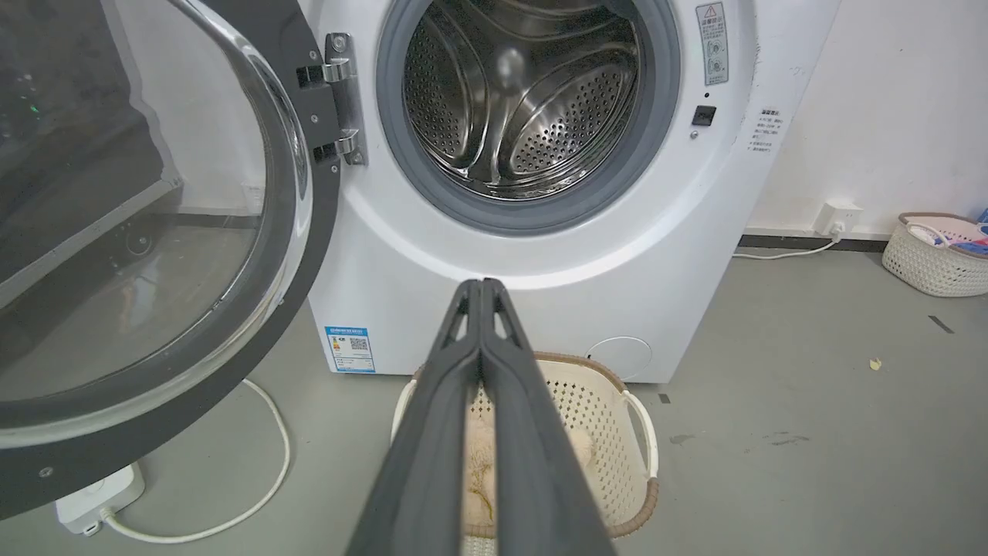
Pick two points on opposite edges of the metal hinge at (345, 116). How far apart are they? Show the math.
True size ≈ 13.9 cm
Endpoints: (335, 33), (352, 163)
Apparent size = √((352 - 335)² + (163 - 33)²) = 131 px
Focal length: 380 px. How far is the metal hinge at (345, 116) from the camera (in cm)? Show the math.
Distance = focal length · true size / apparent size = 380 · 13.9 / 131 = 40.3 cm
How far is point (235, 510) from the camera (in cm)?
50.7
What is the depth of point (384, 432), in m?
0.611
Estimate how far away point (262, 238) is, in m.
0.360
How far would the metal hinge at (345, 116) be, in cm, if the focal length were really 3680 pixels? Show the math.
Distance = focal length · true size / apparent size = 3680 · 13.9 / 131 = 390.5 cm
